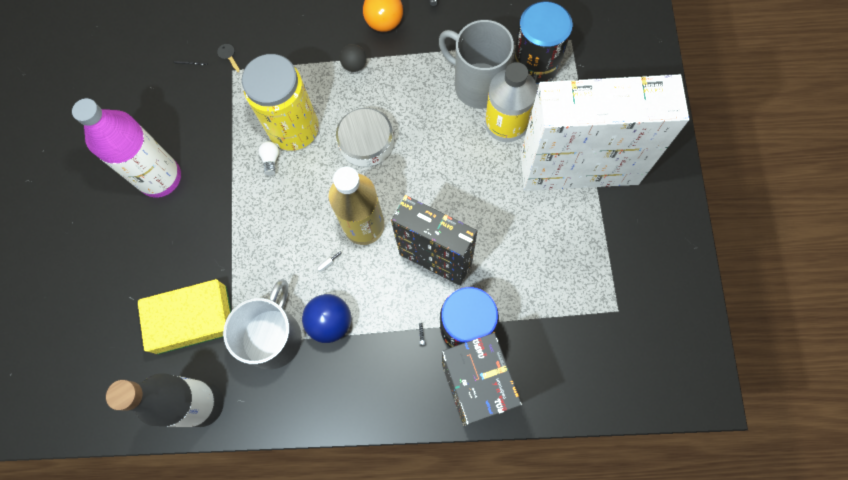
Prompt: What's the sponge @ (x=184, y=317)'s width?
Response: 7.8 cm

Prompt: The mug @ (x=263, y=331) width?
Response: 9.5 cm

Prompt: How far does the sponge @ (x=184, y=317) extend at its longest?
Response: 11.8 cm

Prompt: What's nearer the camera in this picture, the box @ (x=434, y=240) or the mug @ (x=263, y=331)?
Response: the box

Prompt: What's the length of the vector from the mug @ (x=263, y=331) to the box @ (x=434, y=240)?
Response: 30.1 cm

